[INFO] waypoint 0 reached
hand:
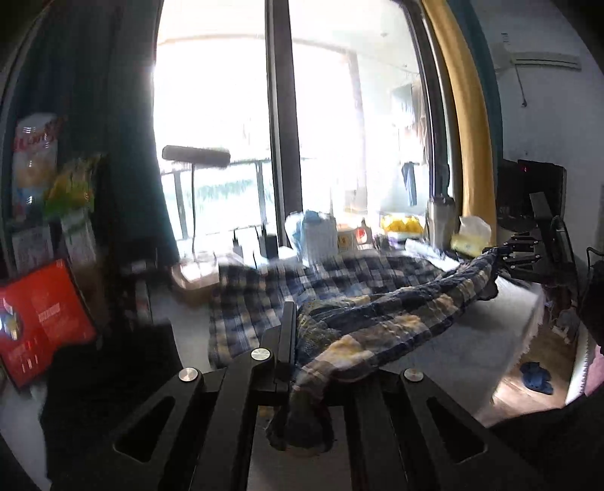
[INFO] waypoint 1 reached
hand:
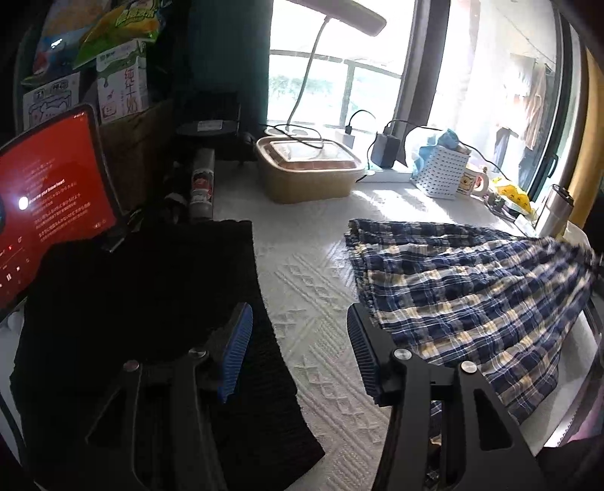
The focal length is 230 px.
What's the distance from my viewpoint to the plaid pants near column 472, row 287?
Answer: 21.7 cm.
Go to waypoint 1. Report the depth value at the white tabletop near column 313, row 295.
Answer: 21.5 cm.
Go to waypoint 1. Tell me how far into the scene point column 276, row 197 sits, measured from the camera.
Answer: 32.1 cm.
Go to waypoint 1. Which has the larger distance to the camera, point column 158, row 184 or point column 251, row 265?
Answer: Point column 158, row 184.
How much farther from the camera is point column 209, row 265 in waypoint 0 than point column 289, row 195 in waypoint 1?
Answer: 18.3 cm.
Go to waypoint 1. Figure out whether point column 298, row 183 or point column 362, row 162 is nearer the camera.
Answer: Point column 298, row 183.
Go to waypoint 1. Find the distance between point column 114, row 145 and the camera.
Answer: 19.3 cm.
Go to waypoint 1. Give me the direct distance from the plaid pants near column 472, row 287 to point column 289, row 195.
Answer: 26.8 cm.
